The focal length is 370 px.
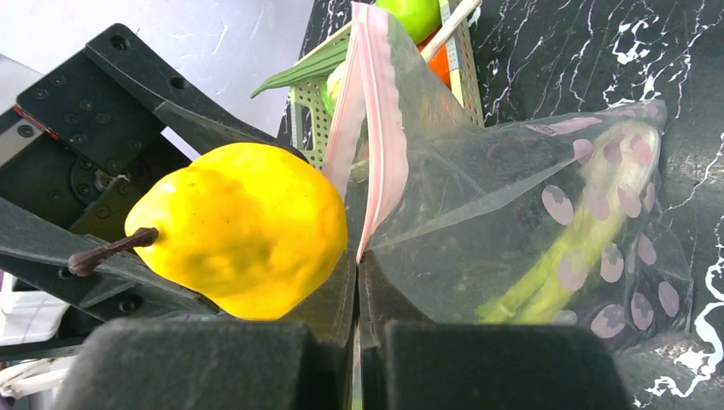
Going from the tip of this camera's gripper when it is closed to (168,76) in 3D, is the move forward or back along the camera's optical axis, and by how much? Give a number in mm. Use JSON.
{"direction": "forward", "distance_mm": 35}

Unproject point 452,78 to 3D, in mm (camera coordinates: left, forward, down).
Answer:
(-96, 395, -140)

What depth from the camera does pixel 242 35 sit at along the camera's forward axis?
0.698 meters

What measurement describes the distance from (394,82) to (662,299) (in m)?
0.314

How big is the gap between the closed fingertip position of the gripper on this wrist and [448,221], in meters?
0.050

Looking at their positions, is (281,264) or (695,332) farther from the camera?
(695,332)

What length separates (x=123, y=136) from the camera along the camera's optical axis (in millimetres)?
185

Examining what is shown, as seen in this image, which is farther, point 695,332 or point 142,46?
point 695,332

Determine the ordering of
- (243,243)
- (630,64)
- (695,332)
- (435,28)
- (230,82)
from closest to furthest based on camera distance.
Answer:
(243,243) < (695,332) < (630,64) < (435,28) < (230,82)

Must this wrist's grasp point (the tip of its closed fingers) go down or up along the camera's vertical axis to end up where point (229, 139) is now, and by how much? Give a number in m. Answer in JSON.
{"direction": "up", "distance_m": 0.052}

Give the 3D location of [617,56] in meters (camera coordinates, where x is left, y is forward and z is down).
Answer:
(-0.250, 0.359, -0.149)

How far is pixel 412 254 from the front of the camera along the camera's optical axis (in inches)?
6.26

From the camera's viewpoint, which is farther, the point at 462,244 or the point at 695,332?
the point at 695,332

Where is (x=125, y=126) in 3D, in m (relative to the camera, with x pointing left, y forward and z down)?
(0.120, 0.185, -0.041)

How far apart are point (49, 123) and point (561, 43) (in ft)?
1.468

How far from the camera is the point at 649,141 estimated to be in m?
0.321

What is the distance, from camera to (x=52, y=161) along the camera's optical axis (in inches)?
6.77

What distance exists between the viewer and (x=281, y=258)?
0.432ft

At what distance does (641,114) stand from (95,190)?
16.41 inches

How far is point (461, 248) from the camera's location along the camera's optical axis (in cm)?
18.2

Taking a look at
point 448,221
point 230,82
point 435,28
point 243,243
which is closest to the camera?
point 243,243

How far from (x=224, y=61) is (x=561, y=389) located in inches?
30.70

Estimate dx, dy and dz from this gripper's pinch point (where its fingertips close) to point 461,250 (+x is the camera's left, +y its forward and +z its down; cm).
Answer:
(-5.1, 3.3, 0.2)

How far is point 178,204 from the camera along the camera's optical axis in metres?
0.115

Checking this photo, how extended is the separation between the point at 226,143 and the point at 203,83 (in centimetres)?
59.8

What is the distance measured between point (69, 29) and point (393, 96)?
643 millimetres

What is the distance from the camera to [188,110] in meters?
0.177
